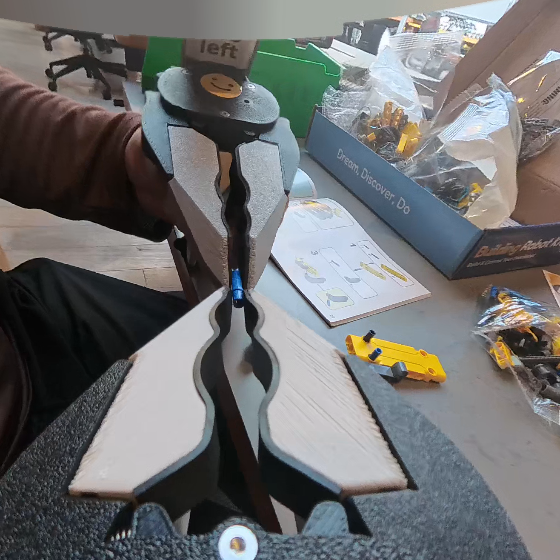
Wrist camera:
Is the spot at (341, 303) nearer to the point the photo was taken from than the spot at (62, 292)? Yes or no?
yes
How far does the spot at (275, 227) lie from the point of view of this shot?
~181 mm
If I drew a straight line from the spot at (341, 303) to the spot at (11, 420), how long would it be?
~270 mm
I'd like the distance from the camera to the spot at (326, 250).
~351 mm
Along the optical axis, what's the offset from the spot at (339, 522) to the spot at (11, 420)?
~161 mm
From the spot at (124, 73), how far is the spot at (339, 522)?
~2675 mm
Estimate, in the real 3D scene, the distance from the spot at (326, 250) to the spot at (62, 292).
~284 mm
